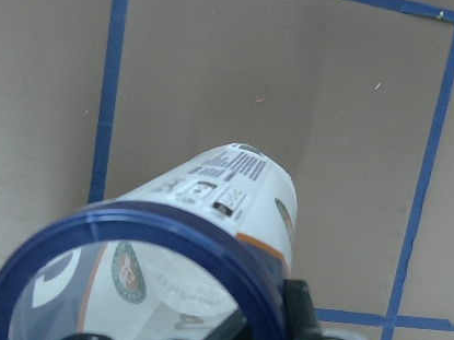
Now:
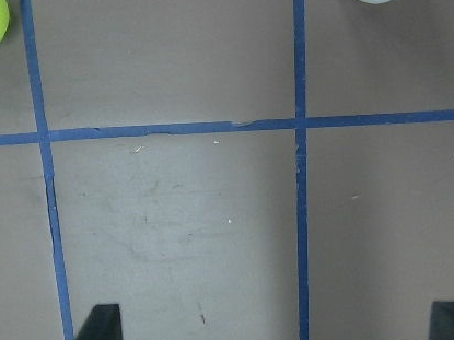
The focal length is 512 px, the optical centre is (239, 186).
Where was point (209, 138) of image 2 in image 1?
out of view
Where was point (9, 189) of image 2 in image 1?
out of view
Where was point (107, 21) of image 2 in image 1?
out of view
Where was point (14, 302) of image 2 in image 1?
out of view
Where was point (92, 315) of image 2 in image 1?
on the gripper
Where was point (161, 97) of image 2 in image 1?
out of view
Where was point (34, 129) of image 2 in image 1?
out of view
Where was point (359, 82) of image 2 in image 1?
hidden
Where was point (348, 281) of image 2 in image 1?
out of view
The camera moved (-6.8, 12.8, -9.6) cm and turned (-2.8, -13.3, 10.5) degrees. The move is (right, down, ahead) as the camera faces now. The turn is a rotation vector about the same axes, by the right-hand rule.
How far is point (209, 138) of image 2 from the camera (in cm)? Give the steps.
In image 1: out of view, so can't triangulate
Estimated depth ≈ 47.7 cm
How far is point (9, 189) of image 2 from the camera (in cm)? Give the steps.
In image 1: out of view, so can't triangulate
Estimated depth ≈ 48.7 cm
